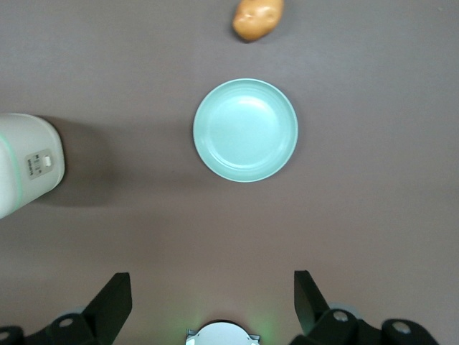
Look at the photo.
Q: I need the width of the green plate.
A: 7.9 in
